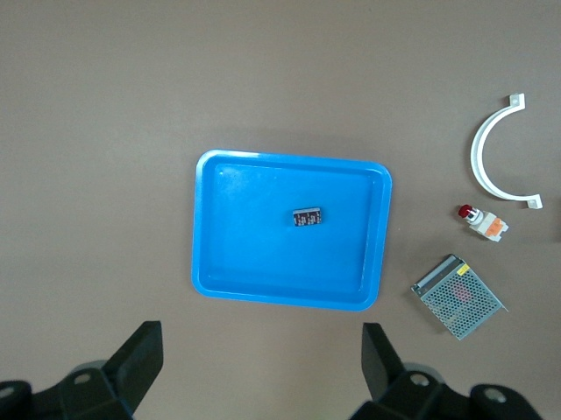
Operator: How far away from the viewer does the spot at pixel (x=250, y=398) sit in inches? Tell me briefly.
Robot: Around 26.2 in.
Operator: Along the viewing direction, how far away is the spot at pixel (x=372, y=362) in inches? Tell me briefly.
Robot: 5.2 in from the camera.
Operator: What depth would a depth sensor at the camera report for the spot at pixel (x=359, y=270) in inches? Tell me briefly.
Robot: Depth: 24.6 in.
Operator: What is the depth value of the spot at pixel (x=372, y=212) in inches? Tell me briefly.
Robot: Maybe 23.8 in.
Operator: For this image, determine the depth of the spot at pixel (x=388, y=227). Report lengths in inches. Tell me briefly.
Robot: Close to 24.2 in.
